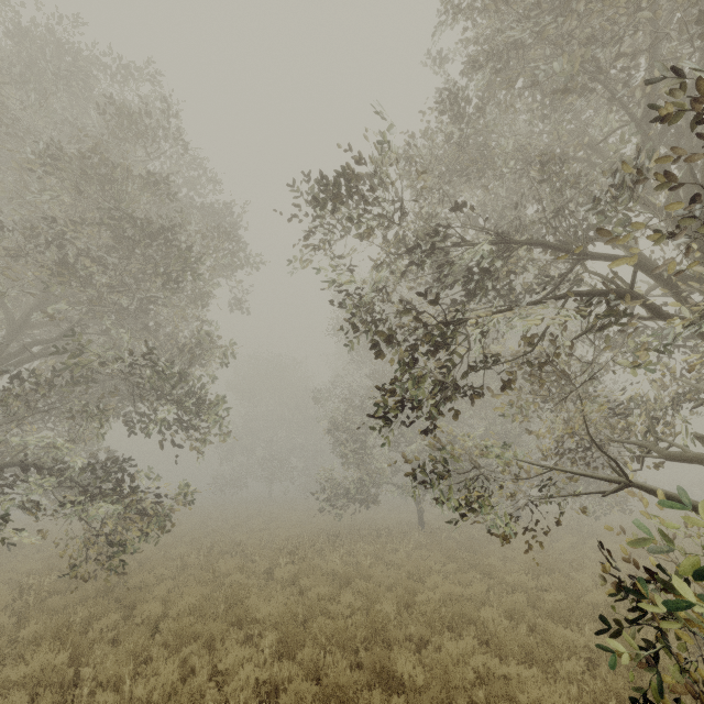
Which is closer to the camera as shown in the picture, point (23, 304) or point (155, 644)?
point (155, 644)

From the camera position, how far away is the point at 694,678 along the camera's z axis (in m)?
2.12

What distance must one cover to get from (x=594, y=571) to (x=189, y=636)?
429 inches

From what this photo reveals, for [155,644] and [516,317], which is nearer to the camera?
[516,317]

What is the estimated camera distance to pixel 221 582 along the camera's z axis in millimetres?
10070

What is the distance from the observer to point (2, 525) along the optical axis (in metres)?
6.36

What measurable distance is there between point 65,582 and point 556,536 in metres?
18.8

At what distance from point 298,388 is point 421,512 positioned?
82.6 feet

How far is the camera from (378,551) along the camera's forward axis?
12711 millimetres

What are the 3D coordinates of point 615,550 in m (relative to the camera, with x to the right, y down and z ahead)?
(9.79, 7.38, 13.09)

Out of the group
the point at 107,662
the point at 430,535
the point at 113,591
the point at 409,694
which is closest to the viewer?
the point at 409,694

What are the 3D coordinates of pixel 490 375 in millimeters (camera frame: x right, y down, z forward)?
(6489, 1112, 16547)

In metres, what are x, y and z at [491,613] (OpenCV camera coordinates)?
(2.83, 5.32, 7.16)

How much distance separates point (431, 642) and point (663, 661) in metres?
3.51

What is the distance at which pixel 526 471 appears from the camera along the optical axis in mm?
5852

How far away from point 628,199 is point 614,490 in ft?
11.1

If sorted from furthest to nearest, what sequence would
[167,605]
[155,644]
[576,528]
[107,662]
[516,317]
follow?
[576,528] > [167,605] > [155,644] > [107,662] > [516,317]

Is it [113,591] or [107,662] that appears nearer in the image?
[107,662]

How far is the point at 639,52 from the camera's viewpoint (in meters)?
4.48

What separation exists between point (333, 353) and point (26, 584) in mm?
31074

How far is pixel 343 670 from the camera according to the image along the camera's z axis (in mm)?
5203

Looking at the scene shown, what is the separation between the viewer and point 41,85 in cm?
935

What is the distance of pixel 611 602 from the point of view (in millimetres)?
7742
